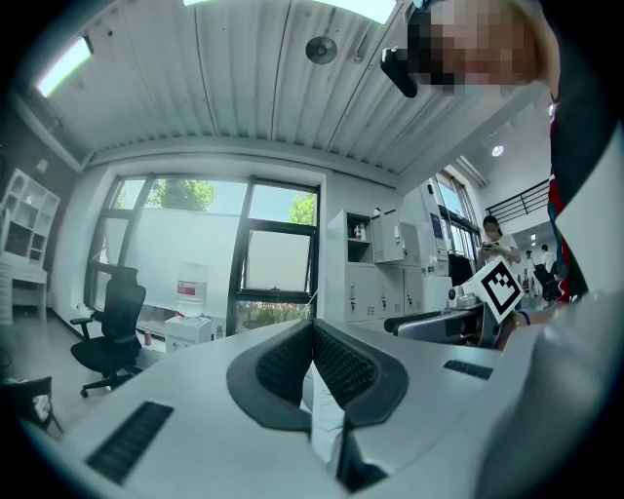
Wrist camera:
How far is the spot at (384, 290) from where the picture was taken, in centimetres? -> 123 cm.
Which is farther out, the spot at (395, 181) or the spot at (434, 144)? -> The spot at (395, 181).
Pick the nearer of the spot at (347, 115) and the spot at (276, 176). -> The spot at (347, 115).
how far is the spot at (290, 257) from the spot at (276, 176) in real life
[centimetres] -> 123 cm.
The spot at (290, 257) is how far from the camera, in centimetres? -> 201 cm.
Could you work out the distance between the spot at (347, 115) and the spot at (395, 181), in centimetres? -> 142 cm.
Give the depth of the spot at (421, 141) relative to the camera. [centimetres] -> 158 cm.
